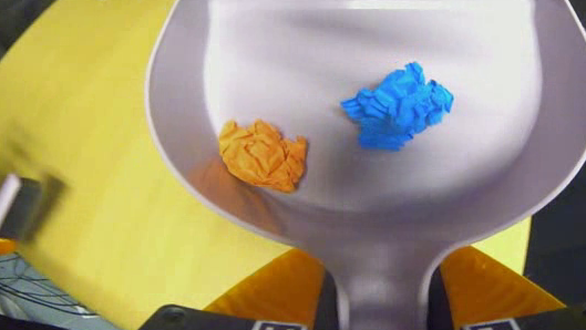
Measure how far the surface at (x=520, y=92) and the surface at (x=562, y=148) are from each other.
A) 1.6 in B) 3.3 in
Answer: A
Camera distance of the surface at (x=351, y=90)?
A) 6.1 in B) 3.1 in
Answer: A
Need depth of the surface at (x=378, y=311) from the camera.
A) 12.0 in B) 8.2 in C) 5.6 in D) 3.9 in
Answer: D
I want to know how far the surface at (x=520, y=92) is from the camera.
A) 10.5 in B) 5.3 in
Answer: B
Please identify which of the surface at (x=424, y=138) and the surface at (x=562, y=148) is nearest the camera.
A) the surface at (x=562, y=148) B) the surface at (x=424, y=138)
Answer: A
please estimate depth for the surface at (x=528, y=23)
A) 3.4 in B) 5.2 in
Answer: B
